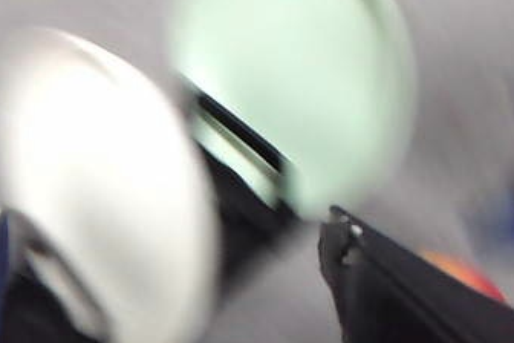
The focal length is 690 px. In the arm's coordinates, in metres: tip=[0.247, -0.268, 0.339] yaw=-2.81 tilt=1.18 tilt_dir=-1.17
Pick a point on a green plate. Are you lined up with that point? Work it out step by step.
Green plate: at (289, 32)
Going straight down, the gripper lands: below the picture
Error right in the picture: about 0.054 m
Error up in the picture: about 0.303 m
Picture right, in the arm's axes = (cos(yaw), sin(yaw)) = (cos(-2.81), sin(-2.81)) = (-0.946, -0.326)
Picture up, in the arm's axes = (-sin(yaw), cos(yaw)) = (0.326, -0.946)
Move = error right * picture right + error up * picture up = 0.054 * (-0.946, -0.326) + 0.303 * (0.326, -0.946) = (0.048, -0.304) m
New position = tip + move = (0.247, -0.268) + (0.048, -0.304) = (0.295, -0.572) m
Distance to move = sqrt(0.048^2 + (-0.304)^2) = 0.308 m
Lined up (within 0.02 m)? 0.308 >= 0.02, so no
